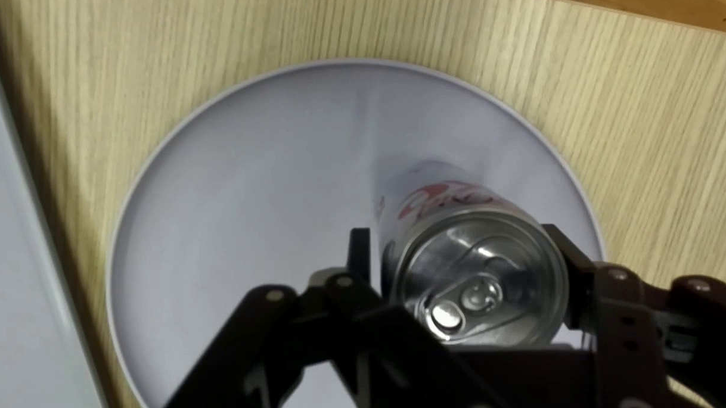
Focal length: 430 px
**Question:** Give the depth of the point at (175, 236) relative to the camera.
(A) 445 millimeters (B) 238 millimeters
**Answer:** B

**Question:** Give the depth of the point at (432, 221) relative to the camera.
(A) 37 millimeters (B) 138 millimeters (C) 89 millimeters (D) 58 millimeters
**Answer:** B

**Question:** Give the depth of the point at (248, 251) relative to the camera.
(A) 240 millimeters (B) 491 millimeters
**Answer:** A

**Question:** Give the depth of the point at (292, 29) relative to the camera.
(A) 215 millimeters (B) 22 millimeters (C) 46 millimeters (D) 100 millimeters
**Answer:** A

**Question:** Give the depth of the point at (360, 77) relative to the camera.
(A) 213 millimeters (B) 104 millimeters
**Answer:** A

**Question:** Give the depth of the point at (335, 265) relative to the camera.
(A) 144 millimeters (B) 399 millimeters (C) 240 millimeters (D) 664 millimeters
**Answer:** C

